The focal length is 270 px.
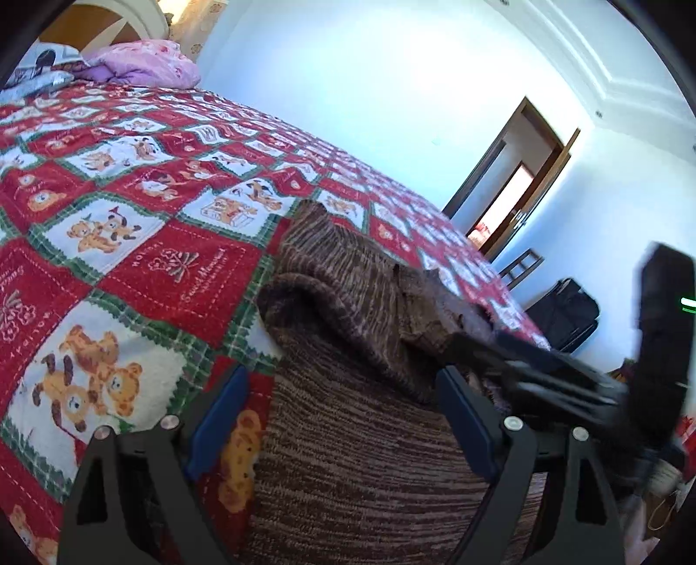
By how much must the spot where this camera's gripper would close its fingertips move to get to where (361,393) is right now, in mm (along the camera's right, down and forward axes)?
(11, 16, 1)

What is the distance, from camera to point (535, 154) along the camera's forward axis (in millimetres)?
2933

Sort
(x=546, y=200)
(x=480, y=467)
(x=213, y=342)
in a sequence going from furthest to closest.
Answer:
(x=546, y=200) → (x=213, y=342) → (x=480, y=467)

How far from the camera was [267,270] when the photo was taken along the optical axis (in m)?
0.173

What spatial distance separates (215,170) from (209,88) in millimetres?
2163

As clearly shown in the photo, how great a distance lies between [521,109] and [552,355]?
106.42 inches

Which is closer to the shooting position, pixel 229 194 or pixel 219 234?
pixel 219 234

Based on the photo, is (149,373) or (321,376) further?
(321,376)

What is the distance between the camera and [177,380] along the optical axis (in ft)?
0.293

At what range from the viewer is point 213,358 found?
107mm

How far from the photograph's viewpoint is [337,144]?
1.868 metres

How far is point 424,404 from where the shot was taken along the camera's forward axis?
15.0 centimetres

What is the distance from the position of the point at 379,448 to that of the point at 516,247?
2909mm

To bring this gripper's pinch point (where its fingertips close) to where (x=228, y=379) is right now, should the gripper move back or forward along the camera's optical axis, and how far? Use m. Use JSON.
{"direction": "back", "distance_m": 0.040}

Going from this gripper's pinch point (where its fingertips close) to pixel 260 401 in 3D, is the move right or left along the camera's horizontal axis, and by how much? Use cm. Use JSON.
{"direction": "left", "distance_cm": 3.4}

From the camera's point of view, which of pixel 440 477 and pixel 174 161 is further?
pixel 174 161

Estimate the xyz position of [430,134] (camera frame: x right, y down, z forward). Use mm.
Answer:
(744, -1336, 1805)

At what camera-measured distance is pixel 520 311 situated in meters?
0.579

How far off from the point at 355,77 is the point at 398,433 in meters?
2.258

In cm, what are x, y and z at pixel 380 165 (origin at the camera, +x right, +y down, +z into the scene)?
(32.7, -107.1, 197.3)

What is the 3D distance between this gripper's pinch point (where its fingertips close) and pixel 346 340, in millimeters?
21

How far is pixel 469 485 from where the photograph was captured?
116mm

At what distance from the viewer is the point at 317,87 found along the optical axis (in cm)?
157.8

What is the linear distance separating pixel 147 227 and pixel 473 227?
173.05 inches

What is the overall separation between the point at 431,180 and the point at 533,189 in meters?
0.940

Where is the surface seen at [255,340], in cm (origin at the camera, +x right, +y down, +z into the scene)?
(-4.2, 2.2, 12.6)

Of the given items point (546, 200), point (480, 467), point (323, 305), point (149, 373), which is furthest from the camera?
point (546, 200)
